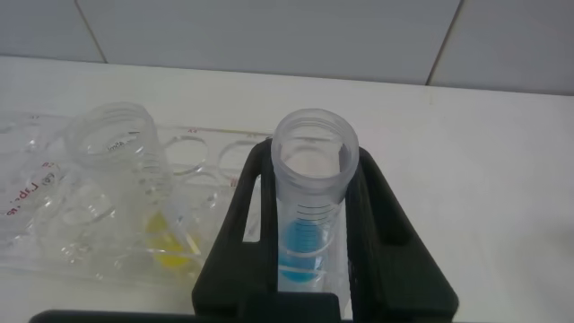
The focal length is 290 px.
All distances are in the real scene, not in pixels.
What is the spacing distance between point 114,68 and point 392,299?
1.274 feet

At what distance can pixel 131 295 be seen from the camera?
0.588ft

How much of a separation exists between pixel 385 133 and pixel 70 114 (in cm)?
31.3

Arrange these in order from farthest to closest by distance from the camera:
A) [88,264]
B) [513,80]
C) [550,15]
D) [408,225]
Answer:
[513,80]
[550,15]
[88,264]
[408,225]

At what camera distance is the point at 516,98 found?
32.3cm

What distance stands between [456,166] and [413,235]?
209mm

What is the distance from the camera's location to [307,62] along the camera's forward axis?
0.33m

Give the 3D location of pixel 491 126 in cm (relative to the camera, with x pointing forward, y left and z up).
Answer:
(29.2, -20.9, 3.9)

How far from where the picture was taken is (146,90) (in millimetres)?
319

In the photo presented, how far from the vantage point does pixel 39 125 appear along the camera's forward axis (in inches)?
10.99

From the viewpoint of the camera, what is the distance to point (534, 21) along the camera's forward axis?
0.900ft

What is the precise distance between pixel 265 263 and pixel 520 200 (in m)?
0.25

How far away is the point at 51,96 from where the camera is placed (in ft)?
1.01

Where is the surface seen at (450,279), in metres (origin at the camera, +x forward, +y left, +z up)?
(0.189, -0.109, -0.075)

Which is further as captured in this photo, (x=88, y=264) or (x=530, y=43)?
(x=530, y=43)

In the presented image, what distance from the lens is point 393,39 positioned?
0.991 ft

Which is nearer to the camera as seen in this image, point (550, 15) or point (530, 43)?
point (550, 15)

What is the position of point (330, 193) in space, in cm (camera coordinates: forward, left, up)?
(10.9, -1.7, -1.1)

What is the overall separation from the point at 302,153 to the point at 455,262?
0.15 metres

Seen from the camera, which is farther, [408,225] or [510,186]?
[510,186]

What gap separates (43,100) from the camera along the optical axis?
30.3 cm

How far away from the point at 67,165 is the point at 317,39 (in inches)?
10.48

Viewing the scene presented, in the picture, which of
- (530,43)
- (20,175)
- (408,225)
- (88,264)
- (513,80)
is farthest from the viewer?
(513,80)
